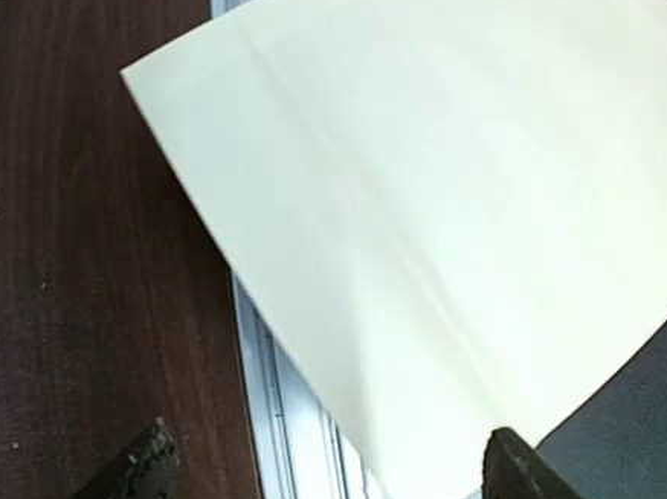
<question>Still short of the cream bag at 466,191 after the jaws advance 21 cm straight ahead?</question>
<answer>Nope.</answer>
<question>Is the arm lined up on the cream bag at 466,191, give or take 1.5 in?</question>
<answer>Nope.</answer>
